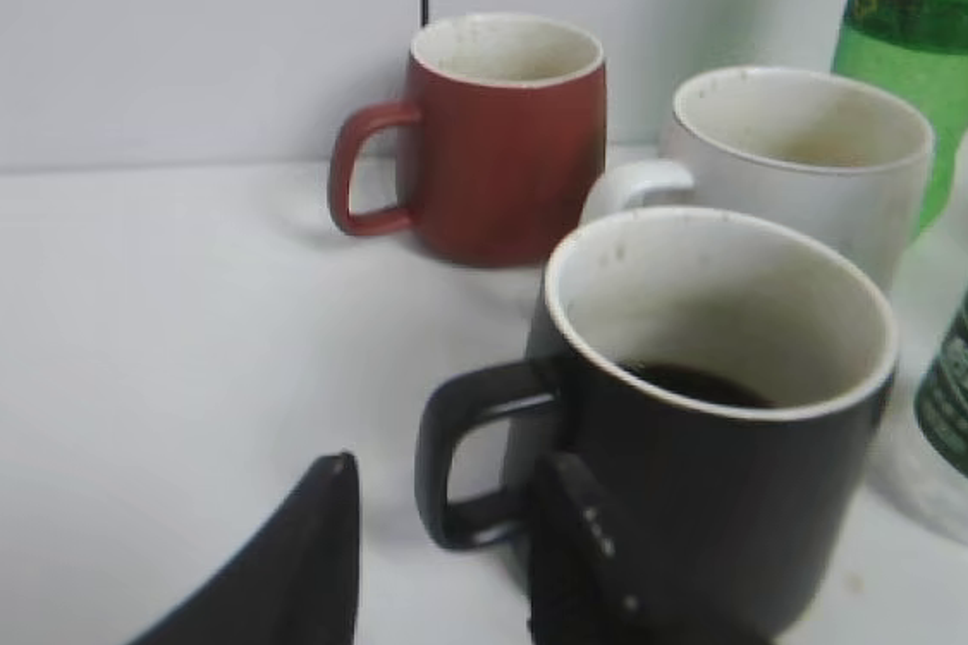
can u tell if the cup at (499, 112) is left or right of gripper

right

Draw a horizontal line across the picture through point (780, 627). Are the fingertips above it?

yes

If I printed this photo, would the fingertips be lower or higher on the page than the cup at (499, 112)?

lower

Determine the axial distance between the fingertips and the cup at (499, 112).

21.8 cm

